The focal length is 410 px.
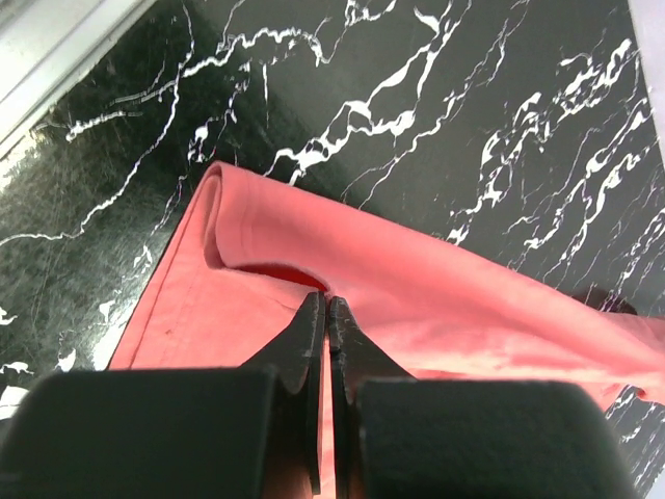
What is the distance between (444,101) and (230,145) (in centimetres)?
15.5

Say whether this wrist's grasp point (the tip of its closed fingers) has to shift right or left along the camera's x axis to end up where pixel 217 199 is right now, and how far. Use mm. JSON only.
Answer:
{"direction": "left", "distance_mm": 62}

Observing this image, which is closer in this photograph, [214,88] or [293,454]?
[293,454]

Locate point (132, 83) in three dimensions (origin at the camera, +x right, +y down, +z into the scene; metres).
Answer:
(-0.095, -0.080, 0.189)

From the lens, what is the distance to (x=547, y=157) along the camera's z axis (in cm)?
35.3

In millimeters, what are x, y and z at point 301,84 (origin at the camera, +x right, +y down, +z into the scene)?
(-18, -96, 230)

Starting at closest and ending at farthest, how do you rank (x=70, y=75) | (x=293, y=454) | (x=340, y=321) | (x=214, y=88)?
(x=293, y=454) → (x=340, y=321) → (x=70, y=75) → (x=214, y=88)

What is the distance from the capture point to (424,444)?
0.031 metres

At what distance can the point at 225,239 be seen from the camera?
226mm

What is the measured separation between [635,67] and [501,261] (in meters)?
0.230

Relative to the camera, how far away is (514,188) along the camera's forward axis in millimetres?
344

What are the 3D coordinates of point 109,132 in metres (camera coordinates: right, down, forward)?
(-0.106, -0.057, 0.190)

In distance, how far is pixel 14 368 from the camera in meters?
0.197

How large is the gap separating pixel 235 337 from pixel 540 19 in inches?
12.70

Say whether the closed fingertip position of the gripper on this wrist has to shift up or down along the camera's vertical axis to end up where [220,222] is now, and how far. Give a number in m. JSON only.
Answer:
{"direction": "up", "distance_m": 0.036}

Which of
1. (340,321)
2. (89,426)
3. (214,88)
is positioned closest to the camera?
(89,426)

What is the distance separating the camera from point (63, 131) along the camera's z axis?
18.1 centimetres

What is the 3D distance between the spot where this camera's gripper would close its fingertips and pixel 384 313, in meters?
0.135

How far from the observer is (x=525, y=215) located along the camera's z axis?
0.361 meters

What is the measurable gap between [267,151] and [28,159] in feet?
0.368

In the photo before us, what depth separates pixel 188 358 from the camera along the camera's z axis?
0.242 metres

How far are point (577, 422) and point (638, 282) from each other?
60.6cm

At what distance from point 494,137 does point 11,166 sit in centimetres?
30.5

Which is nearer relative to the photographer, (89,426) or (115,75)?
(89,426)

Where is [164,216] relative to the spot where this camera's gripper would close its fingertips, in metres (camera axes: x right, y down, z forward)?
(-0.087, -0.039, 0.063)

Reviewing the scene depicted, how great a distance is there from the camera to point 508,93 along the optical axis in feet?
1.016

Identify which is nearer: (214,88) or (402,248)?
(214,88)
